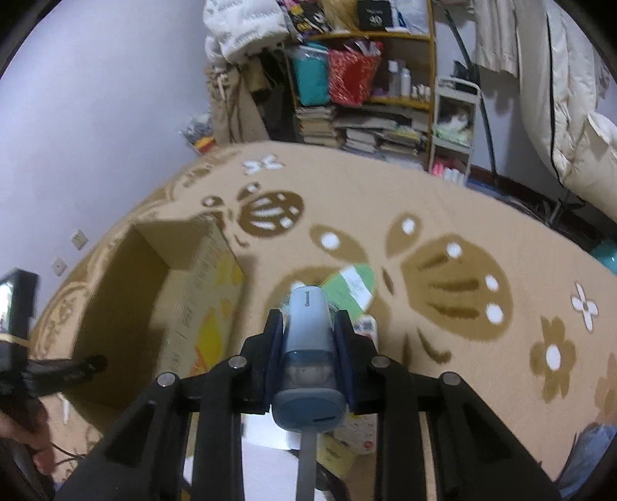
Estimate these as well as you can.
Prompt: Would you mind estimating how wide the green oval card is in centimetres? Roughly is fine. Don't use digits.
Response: Five centimetres.

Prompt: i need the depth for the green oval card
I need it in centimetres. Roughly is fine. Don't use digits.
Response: Twenty-seven centimetres.

